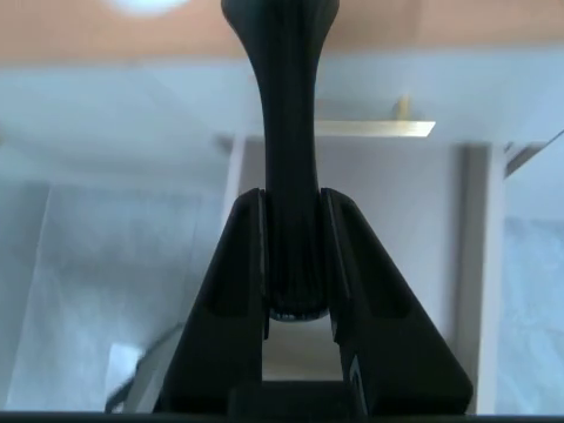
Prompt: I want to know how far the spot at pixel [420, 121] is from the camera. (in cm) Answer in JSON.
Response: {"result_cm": 38.5}

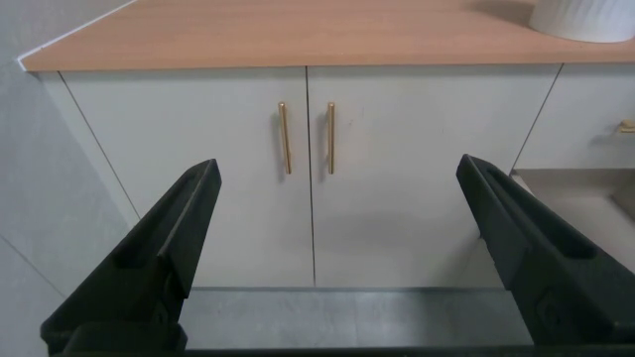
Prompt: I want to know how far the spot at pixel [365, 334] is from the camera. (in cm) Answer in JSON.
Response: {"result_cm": 93.8}

